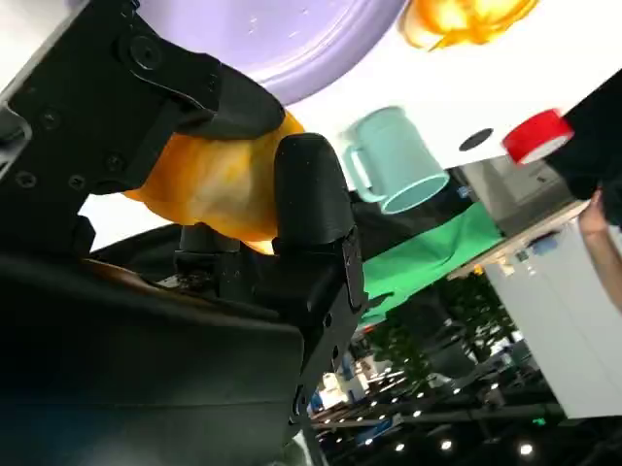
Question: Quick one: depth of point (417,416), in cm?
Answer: 357 centimetres

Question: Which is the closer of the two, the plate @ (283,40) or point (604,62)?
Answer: The plate @ (283,40)

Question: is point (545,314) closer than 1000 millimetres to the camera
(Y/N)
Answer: N

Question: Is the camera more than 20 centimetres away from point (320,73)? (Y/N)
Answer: Y

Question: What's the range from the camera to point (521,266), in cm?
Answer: 247 centimetres

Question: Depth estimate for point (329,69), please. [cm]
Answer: 28 centimetres

